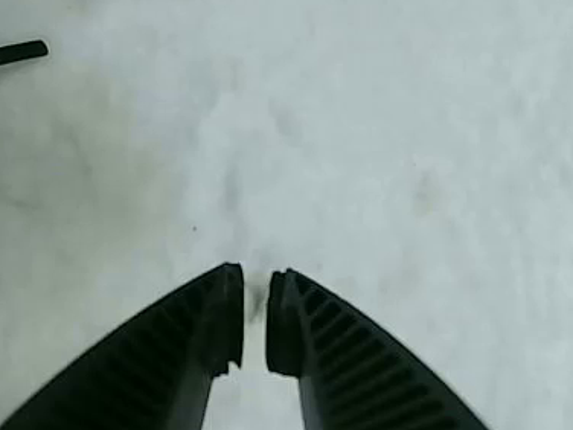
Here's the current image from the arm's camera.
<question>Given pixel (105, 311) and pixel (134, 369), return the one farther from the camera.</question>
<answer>pixel (105, 311)</answer>
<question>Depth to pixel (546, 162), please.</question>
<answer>roughly 20.4 cm</answer>
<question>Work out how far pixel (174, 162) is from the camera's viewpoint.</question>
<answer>roughly 19.7 cm</answer>
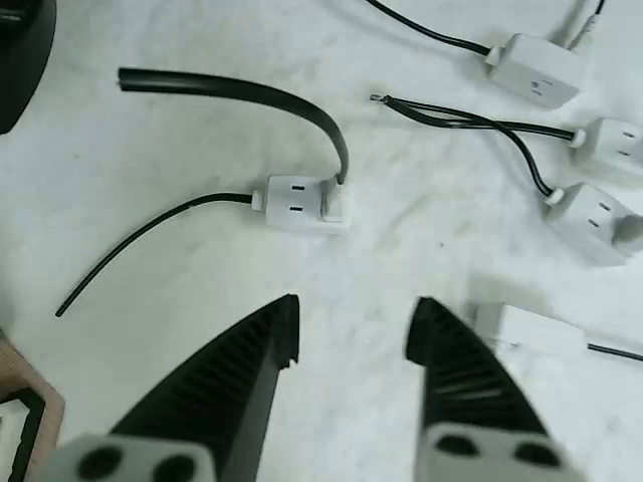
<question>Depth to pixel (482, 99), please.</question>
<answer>roughly 27.2 cm</answer>
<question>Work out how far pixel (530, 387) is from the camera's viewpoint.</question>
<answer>roughly 25.2 cm</answer>
